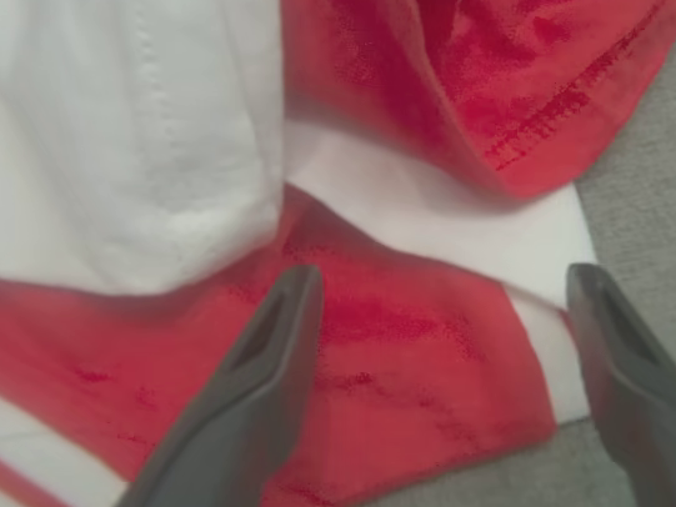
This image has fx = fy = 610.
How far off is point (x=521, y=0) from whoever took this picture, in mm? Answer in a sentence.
In camera coordinates, point (x=521, y=0) has a depth of 129 mm.
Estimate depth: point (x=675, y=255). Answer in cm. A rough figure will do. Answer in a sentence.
The distance between the lens and point (x=675, y=255) is 12 cm.
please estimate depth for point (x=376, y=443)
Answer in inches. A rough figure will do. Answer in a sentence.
Relative to the camera, point (x=376, y=443) sits at a depth of 4 in.
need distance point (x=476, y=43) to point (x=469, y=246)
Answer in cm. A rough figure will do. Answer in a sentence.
Point (x=476, y=43) and point (x=469, y=246) sit about 5 cm from each other.
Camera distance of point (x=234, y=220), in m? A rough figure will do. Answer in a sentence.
Point (x=234, y=220) lies at roughly 0.11 m from the camera.
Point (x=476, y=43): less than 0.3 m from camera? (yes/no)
yes
